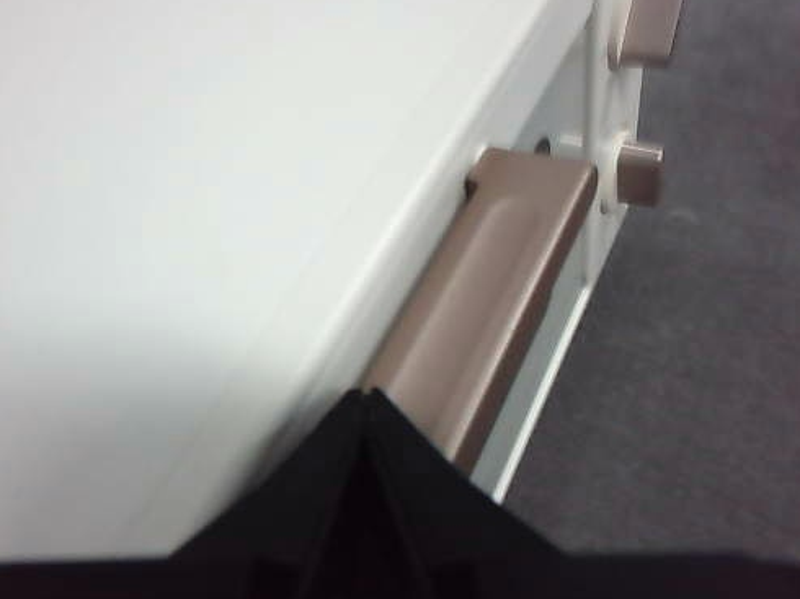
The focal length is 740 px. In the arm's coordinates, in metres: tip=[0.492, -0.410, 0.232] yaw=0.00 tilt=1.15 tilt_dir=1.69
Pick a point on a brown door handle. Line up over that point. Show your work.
Brown door handle: pixel (451, 354)
Going straight down, the gripper lands at: (369, 443)
Error right in the picture: about 0.013 m
Error up in the picture: about 0.025 m
Picture right, in the arm's axes = (cos(yaw), sin(yaw)) = (cos(0.00), sin(0.00)) = (1.000, 0.000)
Picture up, in the arm's axes = (-sin(yaw), cos(yaw)) = (0.000, 1.000)
Move = error right * picture right + error up * picture up = 0.013 * (1.000, 0.000) + 0.025 * (0.000, 1.000) = (0.013, 0.025) m
Goal = tip + move = (0.492, -0.410) + (0.013, 0.025) = (0.505, -0.385) m
Length of the move = sqrt(0.013^2 + 0.025^2) = 0.028 m
Lined up before the move (within 0.02 m)? 0.028 >= 0.02, so no
